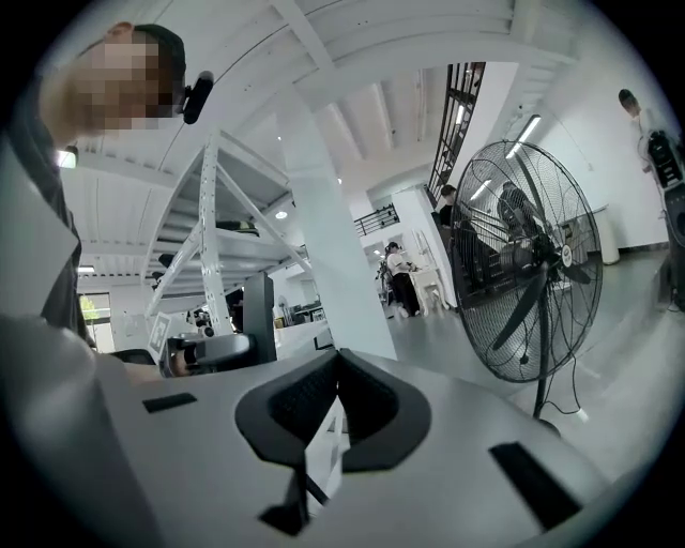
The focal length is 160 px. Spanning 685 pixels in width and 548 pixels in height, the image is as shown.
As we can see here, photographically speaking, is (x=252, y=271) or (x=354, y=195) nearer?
(x=252, y=271)

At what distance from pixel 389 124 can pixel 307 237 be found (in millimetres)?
6031

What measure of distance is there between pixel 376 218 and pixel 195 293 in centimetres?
660.4

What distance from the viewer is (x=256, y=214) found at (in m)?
0.570

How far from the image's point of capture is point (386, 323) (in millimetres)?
759

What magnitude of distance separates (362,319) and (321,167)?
79.7 centimetres

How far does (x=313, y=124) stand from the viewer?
0.842m

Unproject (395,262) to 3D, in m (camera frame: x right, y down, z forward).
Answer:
(1.002, -0.148, 3.040)

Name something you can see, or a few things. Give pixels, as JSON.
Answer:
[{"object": "held handset", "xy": [259, 311]}]

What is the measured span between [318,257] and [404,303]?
2.817 m

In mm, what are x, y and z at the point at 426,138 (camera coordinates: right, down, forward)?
(3328, -5309, 4995)

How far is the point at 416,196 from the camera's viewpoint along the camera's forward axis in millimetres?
2438

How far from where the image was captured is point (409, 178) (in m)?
5.806

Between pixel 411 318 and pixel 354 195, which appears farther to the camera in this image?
pixel 354 195

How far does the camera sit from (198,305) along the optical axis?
56.22 inches

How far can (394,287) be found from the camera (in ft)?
10.538

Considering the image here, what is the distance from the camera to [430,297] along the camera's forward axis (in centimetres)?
308.4

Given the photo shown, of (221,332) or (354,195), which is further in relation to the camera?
(354,195)
